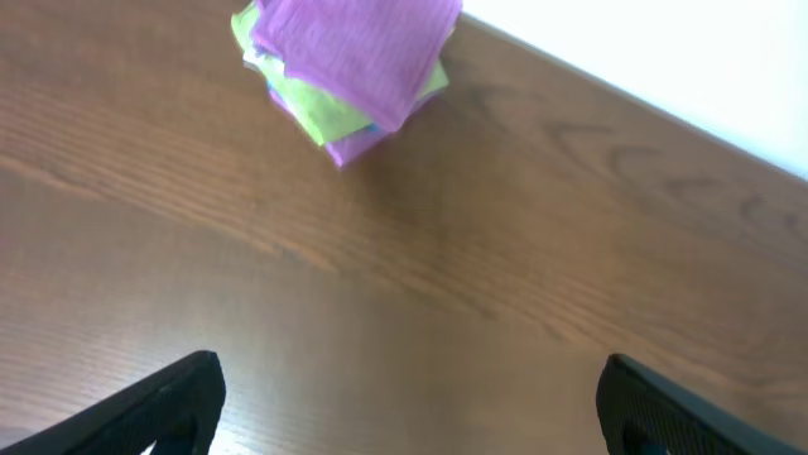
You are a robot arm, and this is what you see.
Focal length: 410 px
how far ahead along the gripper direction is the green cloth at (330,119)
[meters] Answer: Roughly 0.302 m.
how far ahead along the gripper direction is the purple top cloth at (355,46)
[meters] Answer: Roughly 0.294 m.
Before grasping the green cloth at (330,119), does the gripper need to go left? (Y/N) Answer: Y.
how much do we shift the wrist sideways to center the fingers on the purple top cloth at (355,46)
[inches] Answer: 1.7 in left.
